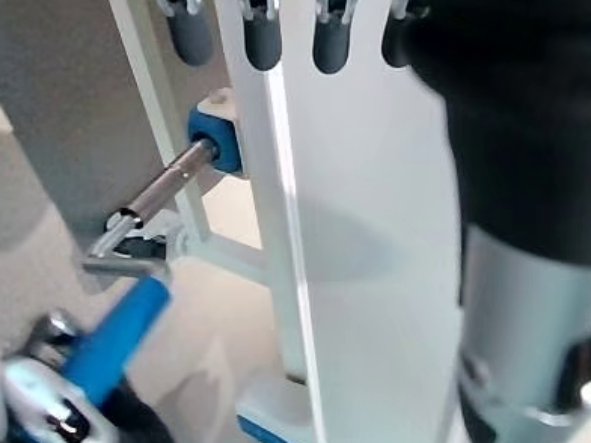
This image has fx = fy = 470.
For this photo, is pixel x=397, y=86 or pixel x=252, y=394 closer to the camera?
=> pixel x=397, y=86
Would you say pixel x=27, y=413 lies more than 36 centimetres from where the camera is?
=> no
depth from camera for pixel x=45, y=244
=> 67.3 centimetres
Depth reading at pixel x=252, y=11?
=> 15.6 centimetres
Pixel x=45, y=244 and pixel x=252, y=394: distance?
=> 37.3 centimetres
